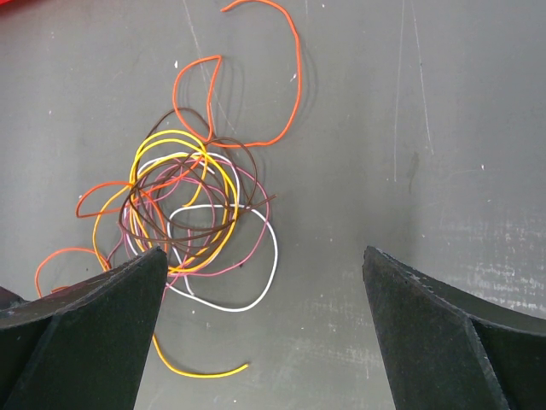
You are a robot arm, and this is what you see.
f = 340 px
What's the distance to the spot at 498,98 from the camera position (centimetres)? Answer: about 19.4 cm
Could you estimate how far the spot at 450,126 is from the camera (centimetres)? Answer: about 20.3 cm
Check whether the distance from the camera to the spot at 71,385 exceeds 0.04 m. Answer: yes
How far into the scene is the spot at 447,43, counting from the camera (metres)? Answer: about 0.207 m
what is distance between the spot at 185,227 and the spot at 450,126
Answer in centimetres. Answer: about 20.4 cm
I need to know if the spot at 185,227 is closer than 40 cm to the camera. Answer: yes
